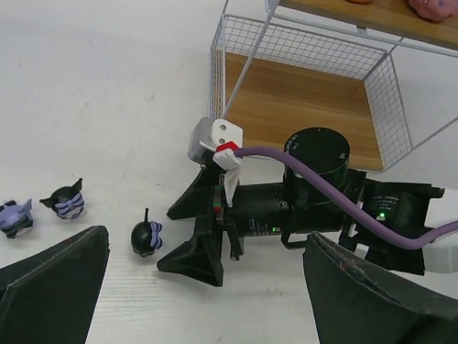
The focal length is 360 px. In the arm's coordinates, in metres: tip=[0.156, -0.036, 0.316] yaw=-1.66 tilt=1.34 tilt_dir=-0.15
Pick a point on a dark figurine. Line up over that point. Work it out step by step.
Dark figurine: at (147, 241)
Spot straight below the gripper: (146, 319)
Error right in the image ≈ -0.011 m
Error up in the image ≈ 0.076 m
Image right, in the arm's axes = (cos(yaw), sin(yaw)) = (cos(-1.66), sin(-1.66)) = (-0.089, -0.996)
Image up, in the arm's axes = (-sin(yaw), cos(yaw)) = (0.996, -0.089)
Move = error right × image right + error up × image up = -0.011 × (-0.089, -0.996) + 0.076 × (0.996, -0.089) = (0.077, 0.004) m
New position = tip + move = (0.156, -0.036) + (0.077, 0.004) = (0.233, -0.032) m
Distance to move = √(0.077² + 0.004²) = 0.077 m
Lined up before moving (within 0.02 m)? 0.077 ≥ 0.02, so no
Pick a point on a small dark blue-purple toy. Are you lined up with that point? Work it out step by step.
Small dark blue-purple toy: at (14, 219)
Spot straight below the gripper: (146, 319)
Error right in the image ≈ -0.156 m
Error up in the image ≈ 0.091 m
Image right, in the arm's axes = (cos(yaw), sin(yaw)) = (cos(-1.66), sin(-1.66)) = (-0.089, -0.996)
Image up, in the arm's axes = (-sin(yaw), cos(yaw)) = (0.996, -0.089)
Move = error right × image right + error up × image up = -0.156 × (-0.089, -0.996) + 0.091 × (0.996, -0.089) = (0.105, 0.147) m
New position = tip + move = (0.156, -0.036) + (0.105, 0.147) = (0.261, 0.111) m
Distance to move = √(0.105² + 0.147²) = 0.181 m
Lined up (within 0.02 m)? 0.181 ≥ 0.02, so no
